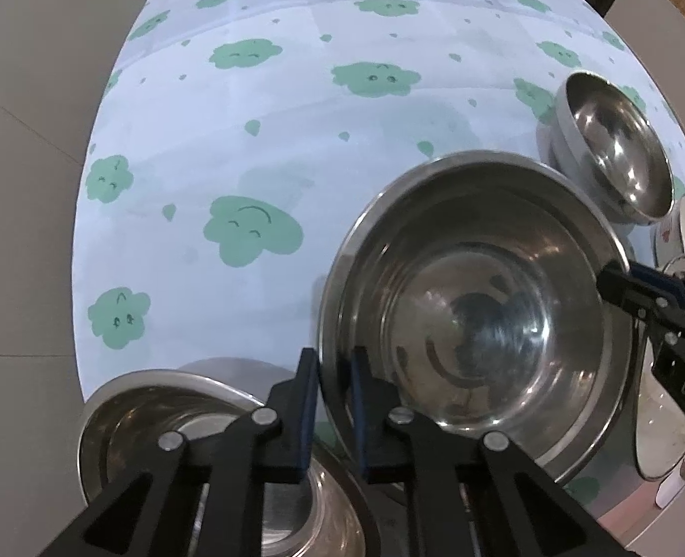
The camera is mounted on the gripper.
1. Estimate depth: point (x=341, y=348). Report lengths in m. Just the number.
0.121
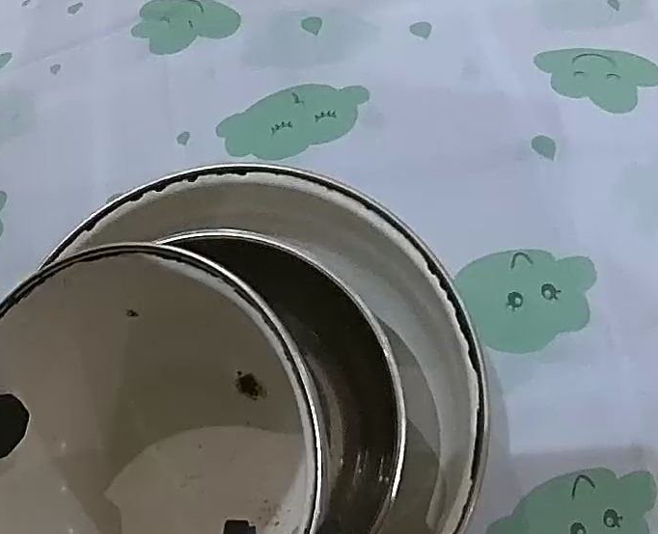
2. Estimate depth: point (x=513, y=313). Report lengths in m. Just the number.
0.231
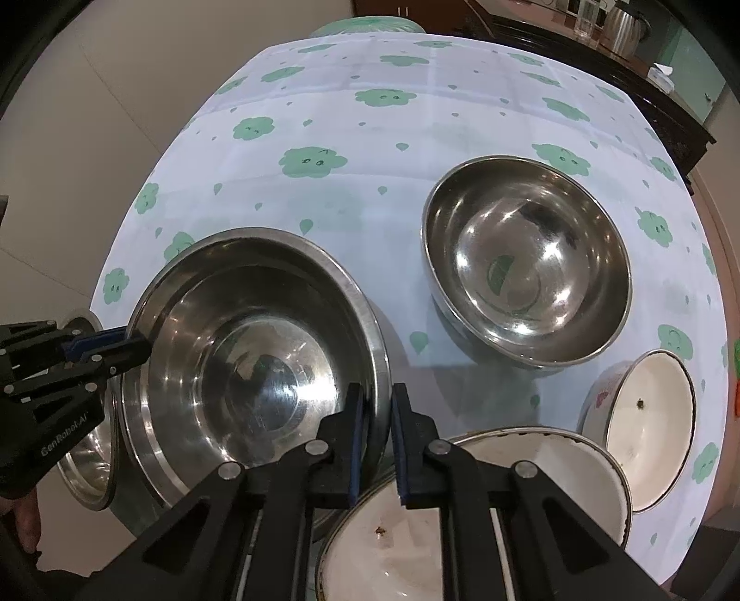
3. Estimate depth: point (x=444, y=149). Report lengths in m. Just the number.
0.219
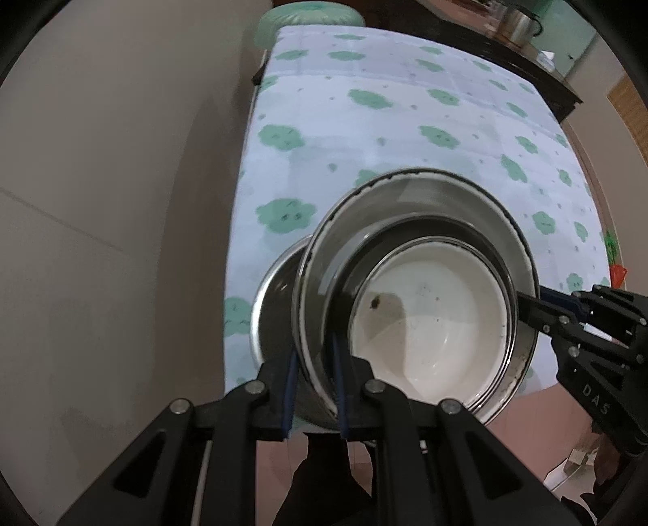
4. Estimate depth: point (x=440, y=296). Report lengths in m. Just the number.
0.148
